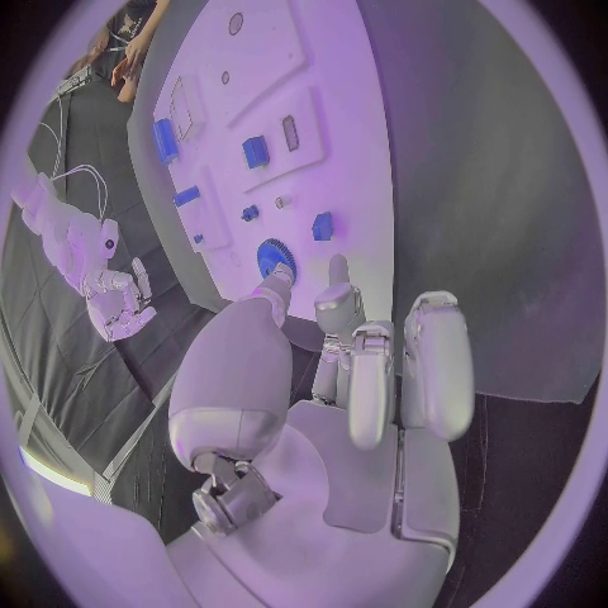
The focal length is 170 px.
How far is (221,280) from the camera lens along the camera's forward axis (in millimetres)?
366

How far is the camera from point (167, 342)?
1018 millimetres

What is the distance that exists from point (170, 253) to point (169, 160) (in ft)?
1.43

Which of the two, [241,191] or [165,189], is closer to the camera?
[241,191]

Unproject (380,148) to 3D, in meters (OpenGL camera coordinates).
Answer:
(0.054, 0.092, -0.100)

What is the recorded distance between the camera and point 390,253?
0.468 ft

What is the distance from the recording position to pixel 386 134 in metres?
0.09

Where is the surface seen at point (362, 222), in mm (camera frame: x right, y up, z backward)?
(49, 58, -141)

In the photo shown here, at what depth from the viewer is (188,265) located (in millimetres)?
469

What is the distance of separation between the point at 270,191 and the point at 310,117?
0.269 feet

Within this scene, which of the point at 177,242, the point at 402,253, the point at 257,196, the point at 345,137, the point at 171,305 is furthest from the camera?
the point at 171,305

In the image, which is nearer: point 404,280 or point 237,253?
point 404,280

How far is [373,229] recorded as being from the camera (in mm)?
140

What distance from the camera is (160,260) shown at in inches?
32.45

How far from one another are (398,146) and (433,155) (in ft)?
0.09

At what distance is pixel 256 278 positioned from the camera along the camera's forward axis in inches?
11.12

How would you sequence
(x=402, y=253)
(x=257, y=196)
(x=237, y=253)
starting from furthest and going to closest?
(x=237, y=253), (x=257, y=196), (x=402, y=253)

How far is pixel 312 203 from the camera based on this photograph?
0.511ft

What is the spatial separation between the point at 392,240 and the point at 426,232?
30 mm

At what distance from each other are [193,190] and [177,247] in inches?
13.49

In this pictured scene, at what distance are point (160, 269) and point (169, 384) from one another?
67.6 centimetres

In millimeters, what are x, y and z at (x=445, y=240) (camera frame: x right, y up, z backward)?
(115, 43, -113)

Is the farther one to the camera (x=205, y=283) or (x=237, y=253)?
(x=205, y=283)
